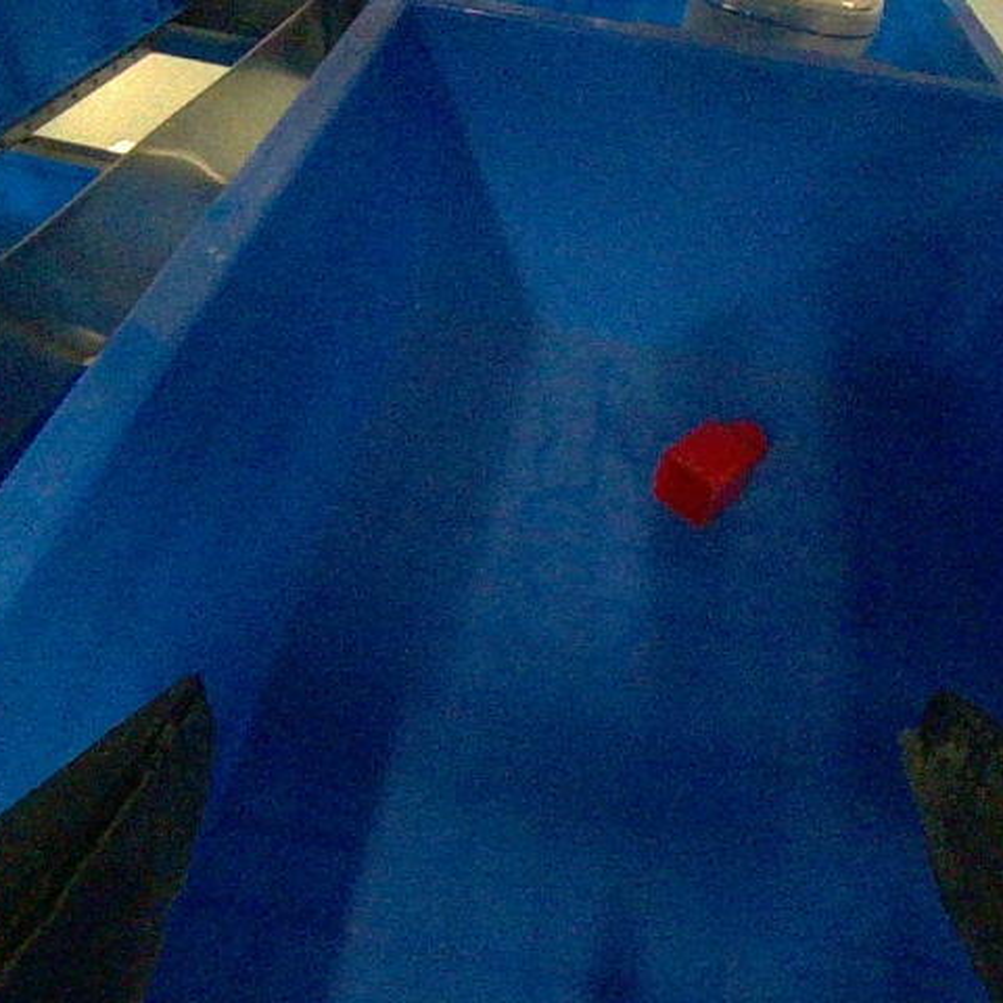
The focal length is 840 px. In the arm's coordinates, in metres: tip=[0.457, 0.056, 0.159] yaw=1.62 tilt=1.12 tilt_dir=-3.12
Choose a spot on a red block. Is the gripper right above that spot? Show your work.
Red block: pixel (709, 467)
Where the gripper would land: (476, 947)
Error right in the picture: about 0.106 m
Error up in the picture: about 0.209 m
Picture right, in the arm's axes = (cos(yaw), sin(yaw)) = (cos(1.62), sin(1.62)) = (-0.049, 0.999)
Picture up, in the arm's axes = (-sin(yaw), cos(yaw)) = (-0.999, -0.049)
Move = error right * picture right + error up * picture up = 0.106 * (-0.049, 0.999) + 0.209 * (-0.999, -0.049) = (-0.214, 0.096) m
New position = tip + move = (0.457, 0.056) + (-0.214, 0.096) = (0.243, 0.152) m
Distance to move = sqrt((-0.214)^2 + 0.096^2) = 0.235 m
Lined up (within 0.02 m)? 0.235 >= 0.02, so no
